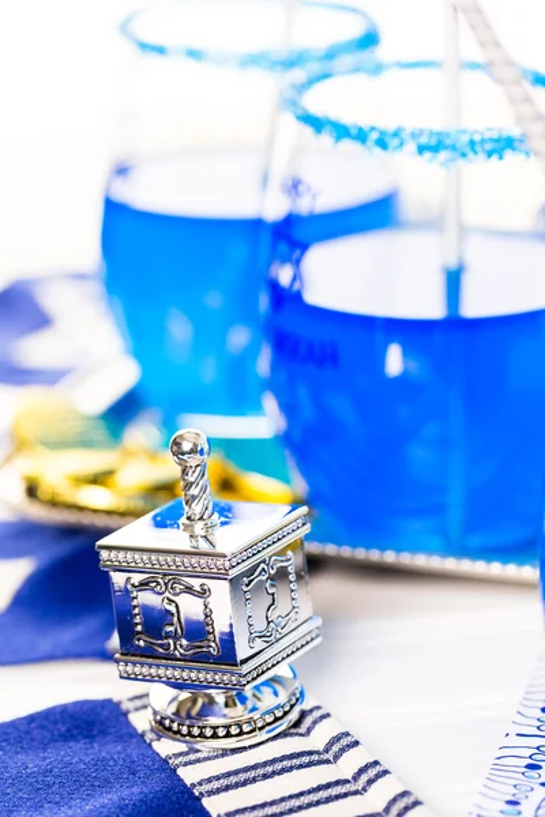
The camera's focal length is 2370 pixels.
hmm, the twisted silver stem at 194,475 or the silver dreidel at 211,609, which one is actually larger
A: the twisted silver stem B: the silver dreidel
B
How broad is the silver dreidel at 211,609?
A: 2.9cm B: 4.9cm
B
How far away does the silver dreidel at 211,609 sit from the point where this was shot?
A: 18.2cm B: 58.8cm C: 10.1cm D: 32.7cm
B
